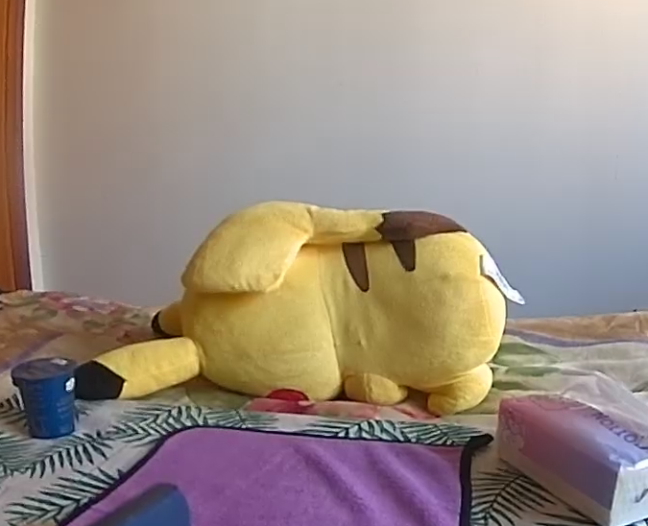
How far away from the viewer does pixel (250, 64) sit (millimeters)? 1812 millimeters
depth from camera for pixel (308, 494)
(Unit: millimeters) 521 millimeters
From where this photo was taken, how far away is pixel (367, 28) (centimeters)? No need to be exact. 172 centimeters
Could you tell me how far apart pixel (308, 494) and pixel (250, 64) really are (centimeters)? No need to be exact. 148 centimeters
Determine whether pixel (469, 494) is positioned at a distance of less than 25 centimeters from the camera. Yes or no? No
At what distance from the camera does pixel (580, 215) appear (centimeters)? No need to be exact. 166 centimeters
